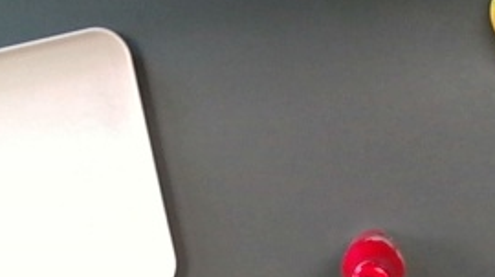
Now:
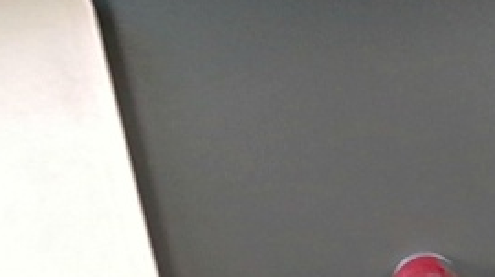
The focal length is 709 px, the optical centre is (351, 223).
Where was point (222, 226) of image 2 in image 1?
[221, 212]
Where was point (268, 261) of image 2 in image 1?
[256, 237]
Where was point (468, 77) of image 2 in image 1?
[398, 99]
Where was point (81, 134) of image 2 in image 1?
[117, 146]
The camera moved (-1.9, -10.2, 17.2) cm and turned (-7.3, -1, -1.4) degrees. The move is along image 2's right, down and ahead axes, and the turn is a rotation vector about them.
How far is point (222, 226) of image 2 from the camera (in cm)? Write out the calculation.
In image 1: (221, 212)
Lens distortion: small
Corrected for the turn = (221, 212) rotated by (7.3, 1, 1.4) degrees = (234, 118)
Disparity in y = 118 − 226 = -108 px
Pixels from centre = 118 − 223 = -105 px
Depth = (focal length × move down − pixels from centre × move ahead) ÷ disparity = (709 × (-10.2) − (-105) × 17.2) ÷ (-108) = (-7231.8 − (-1806)) ÷ (-108) = -5425.8 ÷ (-108) = 50.2 cm
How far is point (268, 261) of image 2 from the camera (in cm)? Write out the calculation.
In image 1: (256, 237)
Lens distortion: small
Corrected for the turn = (256, 237) rotated by (7.3, 1, 1.4) degrees = (269, 144)
Disparity in y = 144 − 261 = -117 px
Pixels from centre = 144 − 223 = -79 px
Depth = (focal length × move down − pixels from centre × move ahead) ÷ disparity = (709 × (-10.2) − (-79) × 17.2) ÷ (-117) = (-7231.8 − (-1358.8)) ÷ (-117) = -5873 ÷ (-117) = 50.2 cm
